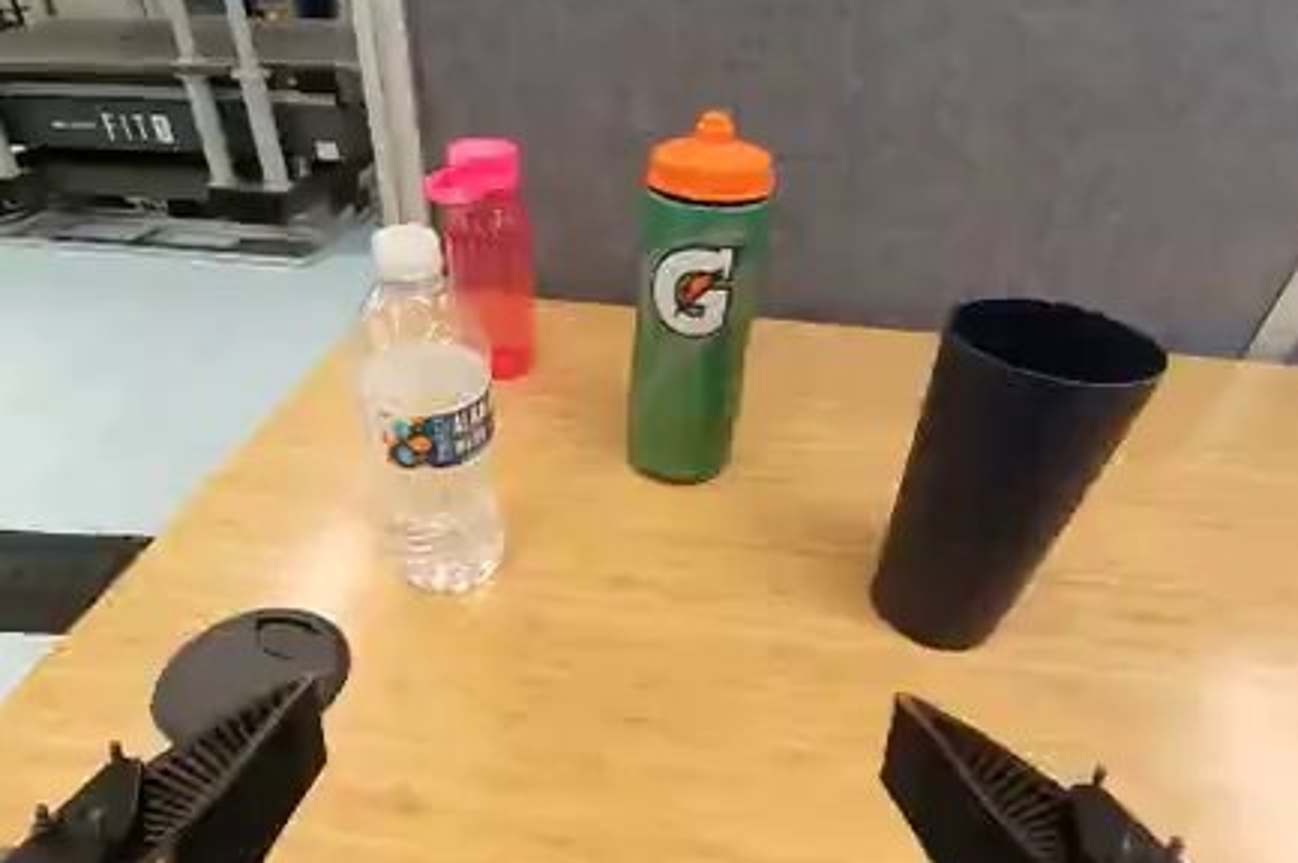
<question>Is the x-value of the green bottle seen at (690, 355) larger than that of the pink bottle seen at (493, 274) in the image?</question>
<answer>Yes.</answer>
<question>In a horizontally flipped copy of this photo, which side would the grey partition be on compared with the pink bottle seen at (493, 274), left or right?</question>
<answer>Left.</answer>
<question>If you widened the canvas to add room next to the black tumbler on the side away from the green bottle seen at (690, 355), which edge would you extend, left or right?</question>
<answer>Right.</answer>
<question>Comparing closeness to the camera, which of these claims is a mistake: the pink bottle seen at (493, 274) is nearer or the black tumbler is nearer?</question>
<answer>The pink bottle is nearer.</answer>
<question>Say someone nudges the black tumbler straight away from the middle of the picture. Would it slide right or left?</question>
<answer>Right.</answer>
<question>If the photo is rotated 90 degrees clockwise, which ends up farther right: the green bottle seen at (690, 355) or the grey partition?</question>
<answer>The grey partition.</answer>
